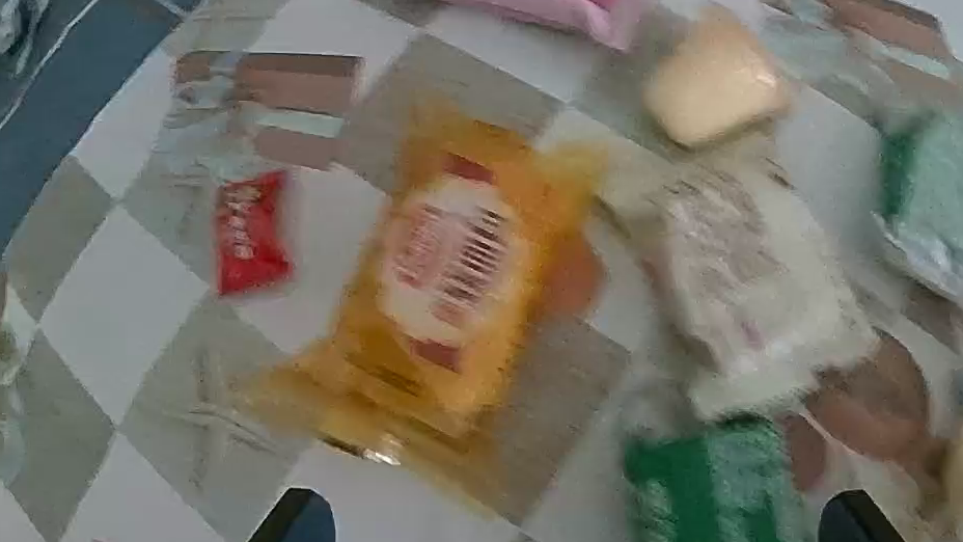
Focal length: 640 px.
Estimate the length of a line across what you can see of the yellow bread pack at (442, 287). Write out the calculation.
Real size ≈ 7.9 cm
Edges: (386, 414), (512, 132)
Size in the image = √((512 - 386)² + (414 - 132)²) = 309 px
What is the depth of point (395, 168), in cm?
20.2
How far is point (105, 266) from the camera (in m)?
0.193
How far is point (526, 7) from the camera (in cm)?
19.8
